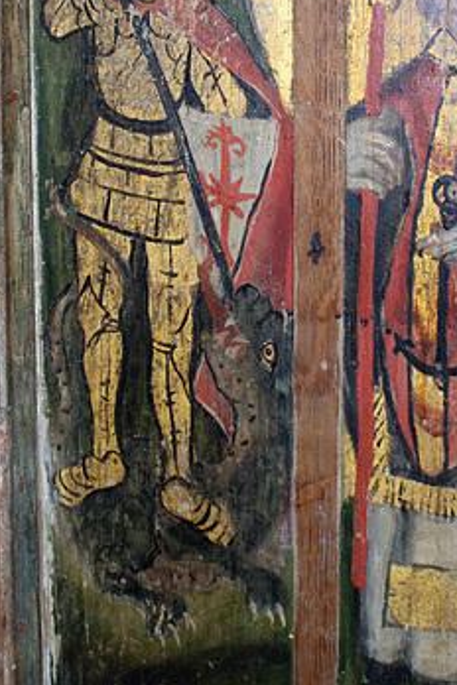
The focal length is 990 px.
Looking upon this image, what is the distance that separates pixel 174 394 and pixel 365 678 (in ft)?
2.62

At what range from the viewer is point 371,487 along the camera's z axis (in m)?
2.29

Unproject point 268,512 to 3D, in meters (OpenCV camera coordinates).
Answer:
(0.10, 0.39, 2.34)

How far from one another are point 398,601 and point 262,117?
1.15 meters

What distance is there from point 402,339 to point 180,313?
510mm

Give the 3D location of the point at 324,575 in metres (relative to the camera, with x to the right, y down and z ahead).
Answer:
(0.22, 0.54, 2.34)

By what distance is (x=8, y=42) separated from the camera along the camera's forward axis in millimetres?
2182

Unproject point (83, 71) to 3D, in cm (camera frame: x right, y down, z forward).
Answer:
(-33, -61, 220)

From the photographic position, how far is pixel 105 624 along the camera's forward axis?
2.45 m

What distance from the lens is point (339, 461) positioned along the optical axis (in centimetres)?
229

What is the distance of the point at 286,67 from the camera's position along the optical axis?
213cm

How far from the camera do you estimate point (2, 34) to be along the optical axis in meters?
2.17

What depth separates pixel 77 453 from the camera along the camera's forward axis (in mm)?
2392

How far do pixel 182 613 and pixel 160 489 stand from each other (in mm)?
302

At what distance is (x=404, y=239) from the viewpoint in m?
2.17

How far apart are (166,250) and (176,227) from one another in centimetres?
6

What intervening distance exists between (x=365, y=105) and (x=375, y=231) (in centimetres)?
28

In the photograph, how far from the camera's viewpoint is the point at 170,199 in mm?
2222
